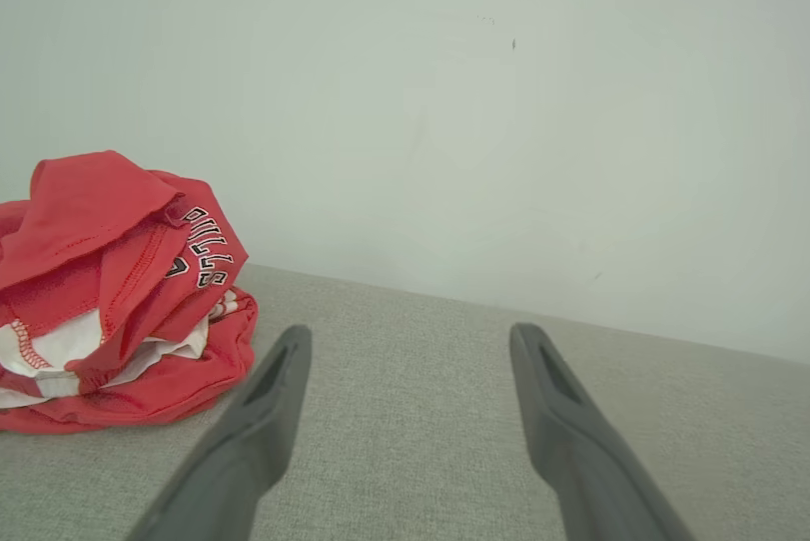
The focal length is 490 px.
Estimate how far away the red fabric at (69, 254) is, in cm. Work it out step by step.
True size ≈ 15.1 cm
Endpoints: (59, 159), (88, 429)
Size in the image = √((88 - 59)² + (429 - 159)²) = 272 px
Distance = focal length · true size / size in the image = 490 · 15.1 / 272 = 27.2 cm
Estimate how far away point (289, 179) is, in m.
0.590
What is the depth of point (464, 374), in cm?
35.7
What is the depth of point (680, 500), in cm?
28.5
